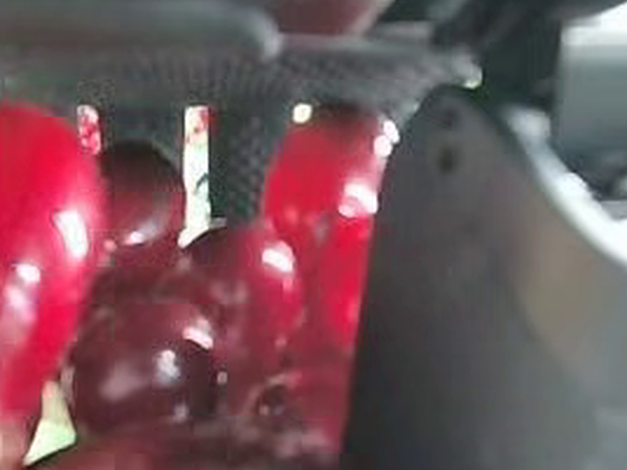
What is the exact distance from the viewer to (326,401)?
0.079 metres

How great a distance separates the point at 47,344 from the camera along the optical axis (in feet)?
0.194

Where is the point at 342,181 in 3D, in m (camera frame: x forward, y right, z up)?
(0.088, 0.003, 0.006)

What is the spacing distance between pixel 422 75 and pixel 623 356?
0.110ft

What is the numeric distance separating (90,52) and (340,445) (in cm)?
4.5

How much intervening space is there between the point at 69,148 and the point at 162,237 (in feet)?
0.113

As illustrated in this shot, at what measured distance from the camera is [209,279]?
87 mm

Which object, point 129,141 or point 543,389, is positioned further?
point 129,141

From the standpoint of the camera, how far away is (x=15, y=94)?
8.0 centimetres

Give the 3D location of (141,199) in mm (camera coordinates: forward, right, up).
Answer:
(98, -24, 5)

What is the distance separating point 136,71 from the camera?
0.072m

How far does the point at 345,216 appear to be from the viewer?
8.6cm

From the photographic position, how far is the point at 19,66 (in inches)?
2.65

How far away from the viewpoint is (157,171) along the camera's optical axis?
103 mm

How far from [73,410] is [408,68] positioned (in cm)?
4.8

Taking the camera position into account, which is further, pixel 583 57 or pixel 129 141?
pixel 129 141

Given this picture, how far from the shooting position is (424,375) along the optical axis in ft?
0.193

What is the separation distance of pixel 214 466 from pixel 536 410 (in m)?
0.027

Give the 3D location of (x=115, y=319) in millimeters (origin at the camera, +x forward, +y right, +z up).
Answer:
(76, -22, -9)
